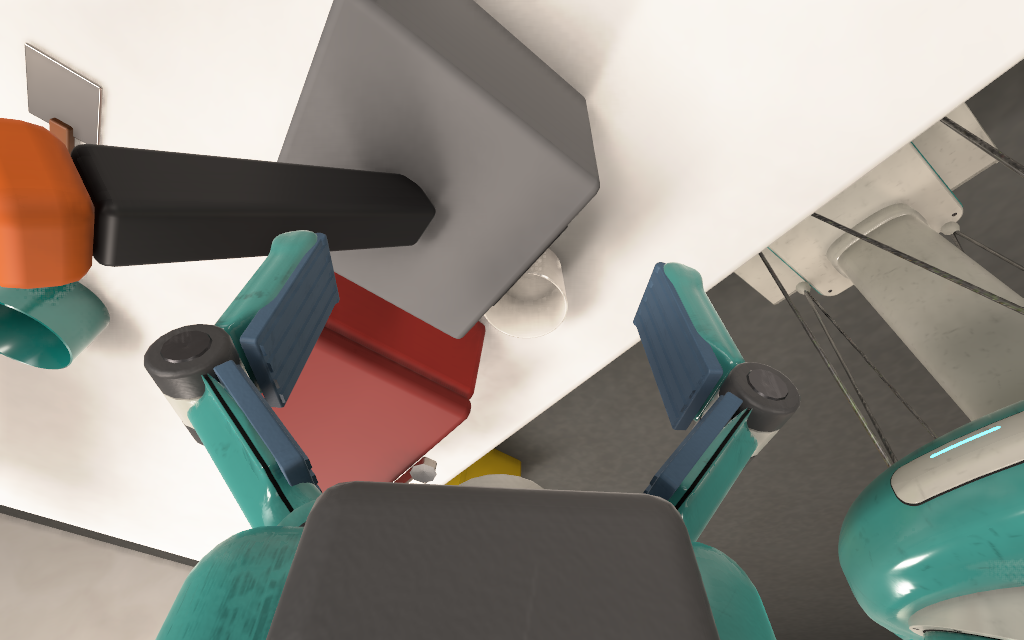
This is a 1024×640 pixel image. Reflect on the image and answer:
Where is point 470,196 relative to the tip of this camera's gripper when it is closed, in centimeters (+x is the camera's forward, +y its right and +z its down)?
(7.0, -1.4, -4.6)

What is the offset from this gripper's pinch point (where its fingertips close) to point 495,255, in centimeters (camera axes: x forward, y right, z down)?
(9.1, -0.3, -2.1)

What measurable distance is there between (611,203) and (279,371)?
313mm

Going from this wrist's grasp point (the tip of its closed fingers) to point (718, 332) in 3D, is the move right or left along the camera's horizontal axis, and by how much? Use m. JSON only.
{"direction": "right", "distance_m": 0.058}

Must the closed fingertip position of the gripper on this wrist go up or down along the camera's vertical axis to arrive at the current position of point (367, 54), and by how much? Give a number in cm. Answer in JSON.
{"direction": "up", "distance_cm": 9.1}

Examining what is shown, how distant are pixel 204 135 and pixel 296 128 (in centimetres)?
23.1

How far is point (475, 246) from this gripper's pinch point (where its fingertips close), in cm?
9.3

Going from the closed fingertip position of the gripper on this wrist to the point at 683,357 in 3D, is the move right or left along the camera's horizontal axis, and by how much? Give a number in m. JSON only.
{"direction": "right", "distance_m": 0.050}

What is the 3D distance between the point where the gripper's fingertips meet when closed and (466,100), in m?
0.089

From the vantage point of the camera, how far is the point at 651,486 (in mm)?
84

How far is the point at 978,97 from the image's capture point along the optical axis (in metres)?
0.946

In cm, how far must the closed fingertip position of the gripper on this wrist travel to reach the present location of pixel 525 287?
28.0

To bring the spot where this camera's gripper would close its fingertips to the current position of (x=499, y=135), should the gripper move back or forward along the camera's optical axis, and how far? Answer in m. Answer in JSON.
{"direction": "forward", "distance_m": 0.051}

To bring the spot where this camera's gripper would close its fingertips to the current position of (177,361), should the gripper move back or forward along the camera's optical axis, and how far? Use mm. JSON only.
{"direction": "back", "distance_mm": 52}

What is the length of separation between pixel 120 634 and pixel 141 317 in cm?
410.8

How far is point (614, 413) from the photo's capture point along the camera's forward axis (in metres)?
1.766

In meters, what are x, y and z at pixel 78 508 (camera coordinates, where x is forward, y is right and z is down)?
(0.886, -0.886, 0.385)

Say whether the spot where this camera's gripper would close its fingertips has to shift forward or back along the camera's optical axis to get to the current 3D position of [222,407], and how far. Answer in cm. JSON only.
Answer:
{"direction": "back", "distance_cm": 5.7}

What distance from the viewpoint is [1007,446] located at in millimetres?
344

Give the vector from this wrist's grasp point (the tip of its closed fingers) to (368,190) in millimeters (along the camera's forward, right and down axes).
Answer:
(43, -53, -40)
